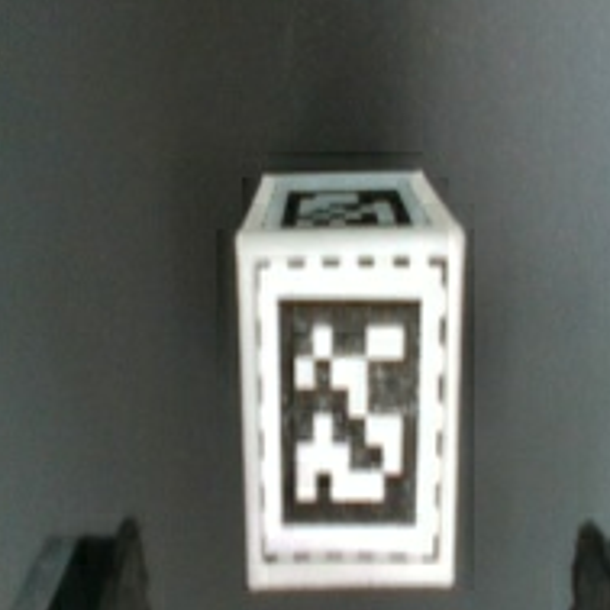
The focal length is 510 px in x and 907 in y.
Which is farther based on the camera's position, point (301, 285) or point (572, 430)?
point (572, 430)

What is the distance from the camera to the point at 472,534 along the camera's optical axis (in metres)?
0.109

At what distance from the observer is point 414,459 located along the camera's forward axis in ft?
0.241

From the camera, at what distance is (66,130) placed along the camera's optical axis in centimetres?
9.9

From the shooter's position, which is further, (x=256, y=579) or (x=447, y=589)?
(x=447, y=589)

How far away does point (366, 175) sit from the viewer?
9.7 cm

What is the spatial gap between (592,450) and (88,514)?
10.7 cm

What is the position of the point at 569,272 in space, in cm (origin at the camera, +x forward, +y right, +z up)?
(10.0, 5.3, 0.4)

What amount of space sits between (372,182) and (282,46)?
0.073 ft

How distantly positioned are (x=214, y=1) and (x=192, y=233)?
25 millimetres

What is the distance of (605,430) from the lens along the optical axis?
0.104 metres

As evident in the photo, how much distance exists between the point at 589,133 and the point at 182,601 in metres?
0.100

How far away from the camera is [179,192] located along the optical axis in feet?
0.329

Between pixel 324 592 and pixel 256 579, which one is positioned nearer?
pixel 256 579

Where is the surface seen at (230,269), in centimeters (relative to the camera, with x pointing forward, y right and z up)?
(10.2, -1.5, 0.4)

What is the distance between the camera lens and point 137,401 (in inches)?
4.22

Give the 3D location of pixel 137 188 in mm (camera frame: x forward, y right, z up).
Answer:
(101, -33, 13)

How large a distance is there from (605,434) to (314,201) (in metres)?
0.068

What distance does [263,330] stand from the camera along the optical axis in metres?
0.071

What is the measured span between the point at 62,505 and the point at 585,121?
4.52 inches

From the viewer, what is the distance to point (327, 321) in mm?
71
